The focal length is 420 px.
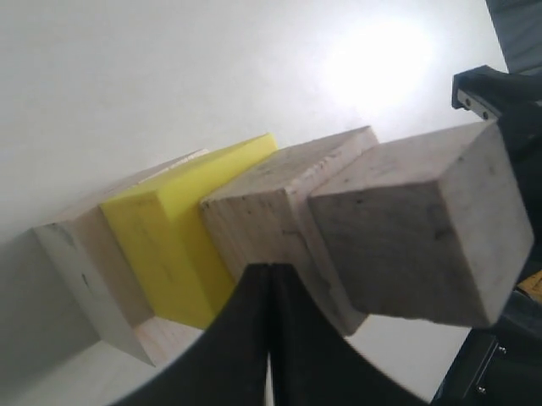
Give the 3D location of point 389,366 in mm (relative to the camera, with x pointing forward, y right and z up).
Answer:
(428, 122, -186)

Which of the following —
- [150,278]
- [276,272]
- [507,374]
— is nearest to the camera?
[276,272]

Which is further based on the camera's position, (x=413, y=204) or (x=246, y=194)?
(x=246, y=194)

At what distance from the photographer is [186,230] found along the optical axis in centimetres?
14.7

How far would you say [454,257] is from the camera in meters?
0.090

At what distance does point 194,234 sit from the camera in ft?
0.487

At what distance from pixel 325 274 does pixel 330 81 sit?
1.117 feet

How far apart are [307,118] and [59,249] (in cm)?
25.1

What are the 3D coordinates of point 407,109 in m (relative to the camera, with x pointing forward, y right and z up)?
(0.512, 0.169, 0.091)

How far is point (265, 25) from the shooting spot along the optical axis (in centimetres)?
37.9

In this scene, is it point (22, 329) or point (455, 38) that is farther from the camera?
point (455, 38)

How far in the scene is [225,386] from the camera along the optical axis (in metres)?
0.062

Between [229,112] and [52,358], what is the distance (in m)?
0.208

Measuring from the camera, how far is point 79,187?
0.855 feet

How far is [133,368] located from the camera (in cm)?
26.7

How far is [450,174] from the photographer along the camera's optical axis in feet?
0.289

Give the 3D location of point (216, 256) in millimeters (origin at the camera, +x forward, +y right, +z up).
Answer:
(152, -19, -27)

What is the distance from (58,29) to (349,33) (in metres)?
0.299

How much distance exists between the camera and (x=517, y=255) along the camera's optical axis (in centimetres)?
10.2

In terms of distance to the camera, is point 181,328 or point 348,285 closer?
point 348,285

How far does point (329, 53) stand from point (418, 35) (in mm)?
188

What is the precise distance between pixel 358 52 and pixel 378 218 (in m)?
0.402

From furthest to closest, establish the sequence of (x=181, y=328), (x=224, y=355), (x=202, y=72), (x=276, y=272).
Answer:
(x=202, y=72) → (x=181, y=328) → (x=276, y=272) → (x=224, y=355)
